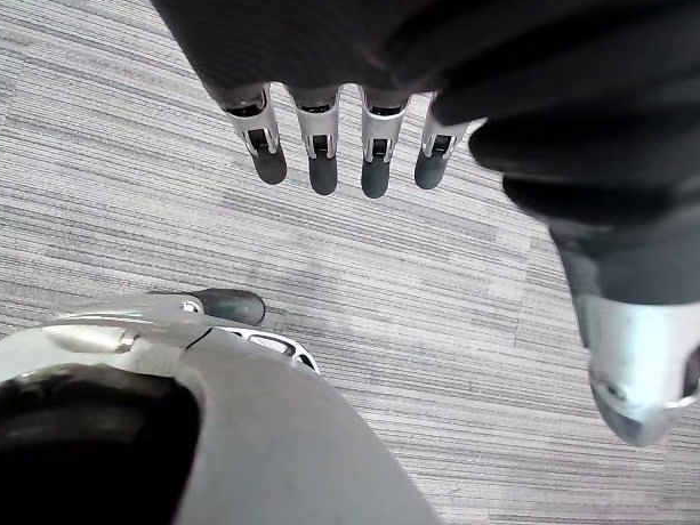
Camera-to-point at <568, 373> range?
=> Approximately 72.2 centimetres
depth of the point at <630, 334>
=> Approximately 7.7 centimetres
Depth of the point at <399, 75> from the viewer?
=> Approximately 7.4 centimetres
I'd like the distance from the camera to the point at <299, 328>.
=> Approximately 59.3 centimetres
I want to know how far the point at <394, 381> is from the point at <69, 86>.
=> Approximately 70.0 centimetres
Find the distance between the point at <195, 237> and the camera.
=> Approximately 56.4 centimetres
